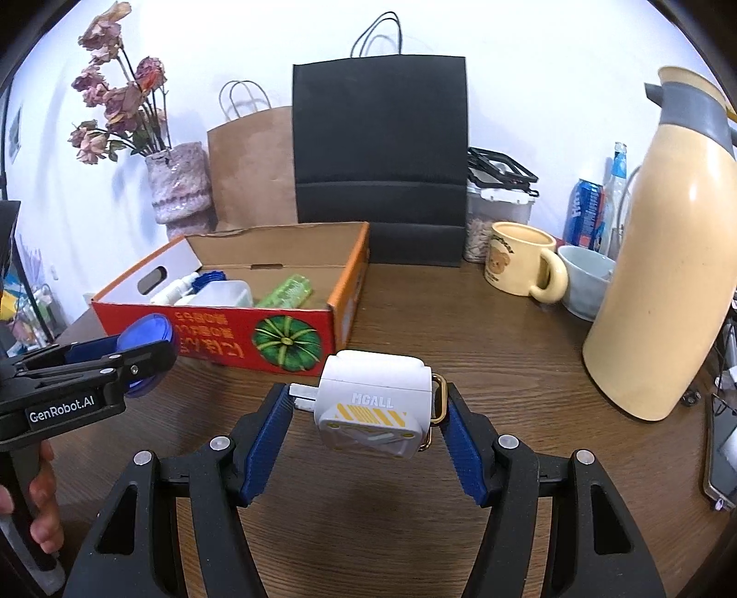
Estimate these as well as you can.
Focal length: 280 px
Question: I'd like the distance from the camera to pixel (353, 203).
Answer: 38.9 cm

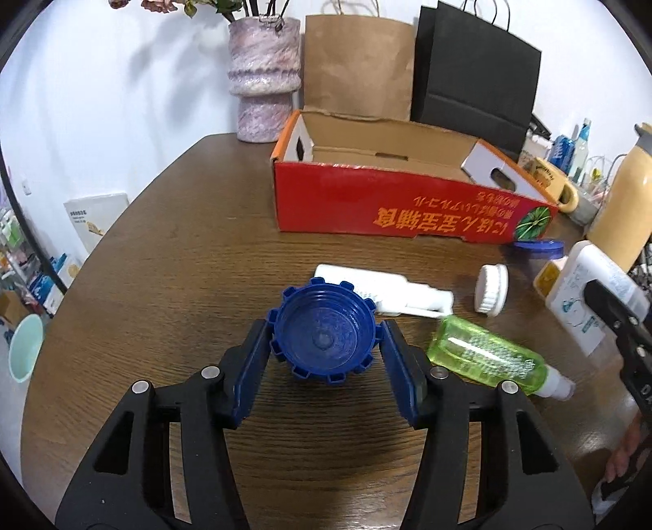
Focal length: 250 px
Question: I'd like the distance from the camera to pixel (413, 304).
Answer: 15.3 cm

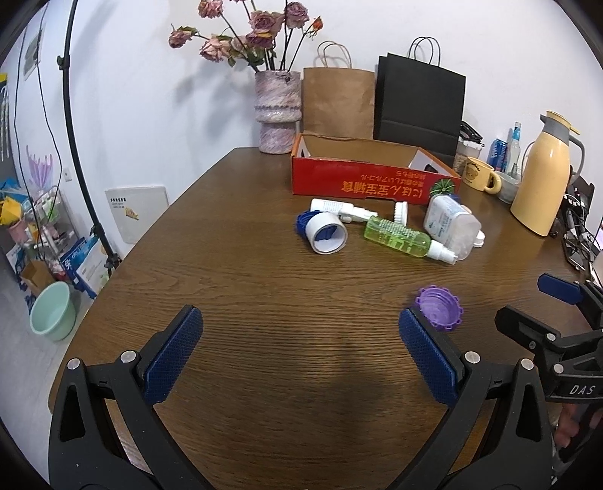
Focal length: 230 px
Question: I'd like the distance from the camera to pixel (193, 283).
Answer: 23.2 cm

